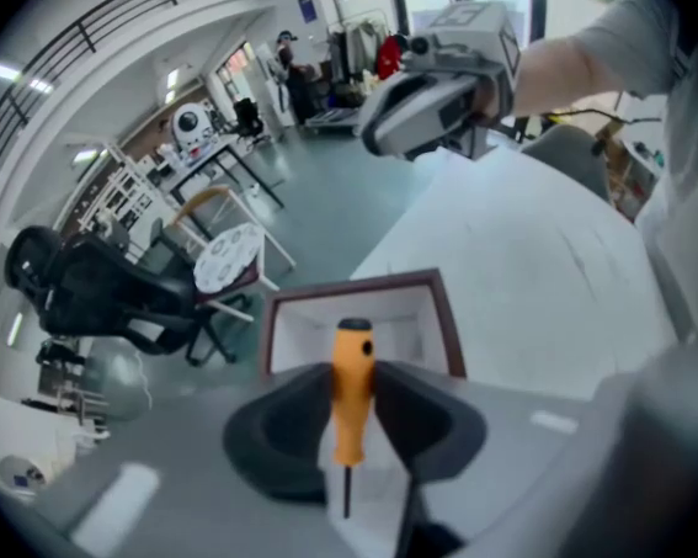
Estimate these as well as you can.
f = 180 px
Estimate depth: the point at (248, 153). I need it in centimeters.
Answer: Around 285.3 cm.
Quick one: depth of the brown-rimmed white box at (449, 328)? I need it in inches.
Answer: I'd estimate 4.2 in.
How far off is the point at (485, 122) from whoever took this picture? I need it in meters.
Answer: About 0.121 m from the camera.
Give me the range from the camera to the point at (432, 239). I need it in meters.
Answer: About 0.232 m from the camera.
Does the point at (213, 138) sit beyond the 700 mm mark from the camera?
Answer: yes
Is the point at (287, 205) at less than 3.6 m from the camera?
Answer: yes
